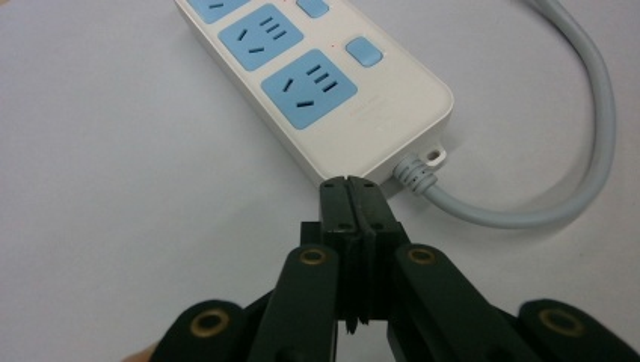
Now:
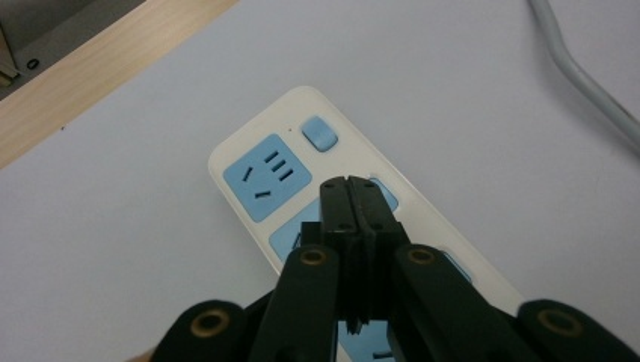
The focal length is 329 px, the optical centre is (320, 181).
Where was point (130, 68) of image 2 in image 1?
out of view
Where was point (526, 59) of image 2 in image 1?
out of view
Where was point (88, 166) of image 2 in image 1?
[56, 18]
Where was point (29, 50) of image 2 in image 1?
out of view
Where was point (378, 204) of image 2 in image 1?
on the gripper
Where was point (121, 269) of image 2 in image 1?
[81, 94]
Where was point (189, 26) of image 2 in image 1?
out of view
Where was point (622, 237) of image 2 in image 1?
[514, 62]
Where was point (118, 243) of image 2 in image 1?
[81, 75]
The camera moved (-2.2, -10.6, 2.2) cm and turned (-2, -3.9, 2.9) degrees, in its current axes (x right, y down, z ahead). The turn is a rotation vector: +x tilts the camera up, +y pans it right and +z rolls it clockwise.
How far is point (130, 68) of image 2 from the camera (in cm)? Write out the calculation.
In image 1: out of view, so can't triangulate
Depth ≈ 27.7 cm
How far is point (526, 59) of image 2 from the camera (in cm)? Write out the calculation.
In image 1: out of view, so can't triangulate
Depth ≈ 19.1 cm
